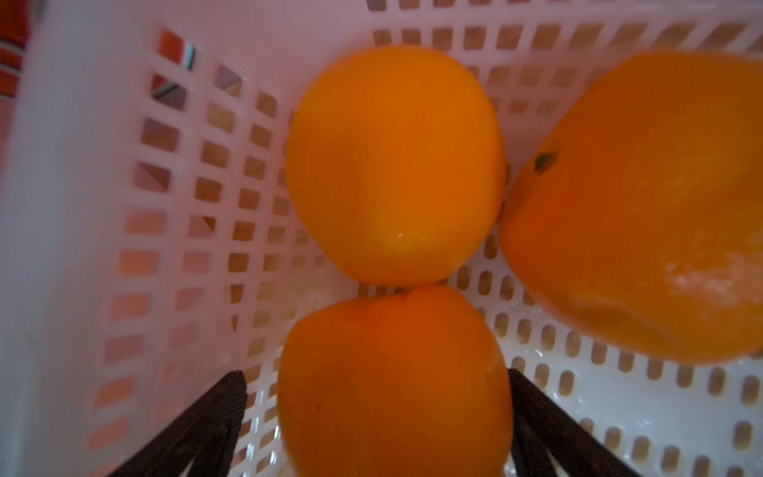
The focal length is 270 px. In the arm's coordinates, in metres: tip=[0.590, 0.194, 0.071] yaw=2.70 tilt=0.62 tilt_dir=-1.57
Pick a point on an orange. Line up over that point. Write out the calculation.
Orange: at (632, 224)
Spot straight below the gripper: (375, 385)
Offset right in the image ≈ 0.063 m
Offset up in the image ≈ 0.049 m
Image right, in the arm's axes = (cos(yaw), sin(yaw)) = (cos(2.70), sin(2.70)) = (-0.904, 0.427)
Image up, in the arm's axes = (-sin(yaw), cos(yaw)) = (-0.427, -0.904)
Move = offset right * image right + offset up * image up = 0.063 * (-0.904, 0.427) + 0.049 * (-0.427, -0.904) = (-0.078, -0.017) m
Target = tip + move = (0.590, 0.194) + (-0.078, -0.017) = (0.512, 0.177) m
Distance to move = sqrt((-0.078)^2 + (-0.017)^2) = 0.080 m
Lined up before the move (within 0.02 m)? 0.080 >= 0.02, so no
